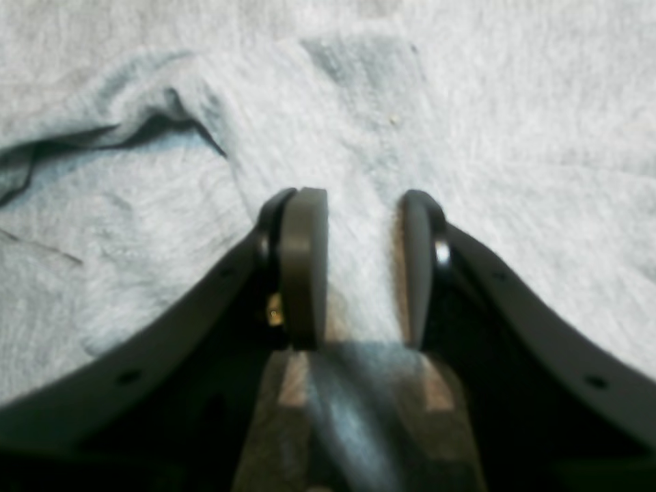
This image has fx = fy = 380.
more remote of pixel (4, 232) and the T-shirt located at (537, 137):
pixel (4, 232)
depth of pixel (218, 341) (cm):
7.1
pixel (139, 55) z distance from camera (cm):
14.0
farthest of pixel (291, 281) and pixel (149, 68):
pixel (149, 68)
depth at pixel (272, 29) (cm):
15.5
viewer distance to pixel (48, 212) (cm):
16.7
